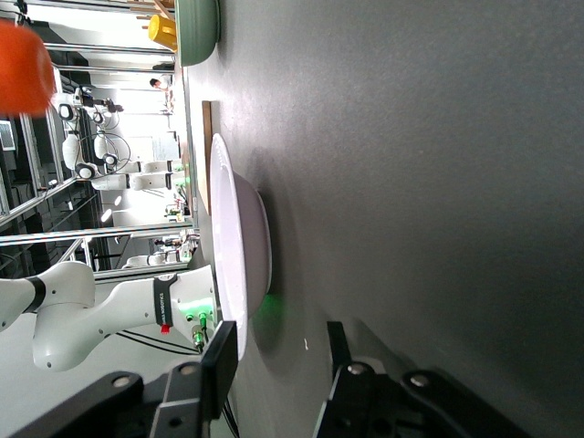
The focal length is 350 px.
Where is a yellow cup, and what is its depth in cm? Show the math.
Location: (161, 27)
Edges: (159, 43), (171, 20)
Span in the image = √((171 - 159)² + (43 - 20)²) = 26 px
Real span ≈ 6.5 cm
Depth = focal length · real span / span in the image = 350 · 6.5 / 26 = 87.5 cm
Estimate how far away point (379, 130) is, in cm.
13.5
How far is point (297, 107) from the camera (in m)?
0.217
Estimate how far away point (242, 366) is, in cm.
53.8
